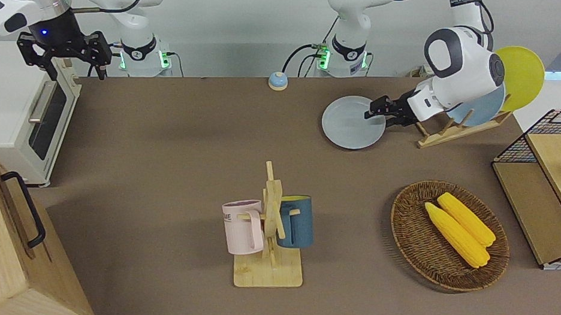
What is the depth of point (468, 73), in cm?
80.6
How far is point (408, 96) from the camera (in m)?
0.95
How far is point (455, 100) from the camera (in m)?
0.86
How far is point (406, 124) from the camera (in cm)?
105.6
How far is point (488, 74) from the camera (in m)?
0.78
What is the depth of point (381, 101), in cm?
98.6
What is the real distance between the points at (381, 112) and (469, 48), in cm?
27.0
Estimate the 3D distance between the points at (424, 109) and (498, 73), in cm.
16.4
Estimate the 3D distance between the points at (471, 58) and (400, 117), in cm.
25.4
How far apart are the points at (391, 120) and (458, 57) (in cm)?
30.1
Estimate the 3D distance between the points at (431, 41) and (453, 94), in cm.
13.4
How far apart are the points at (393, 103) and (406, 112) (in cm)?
4.4
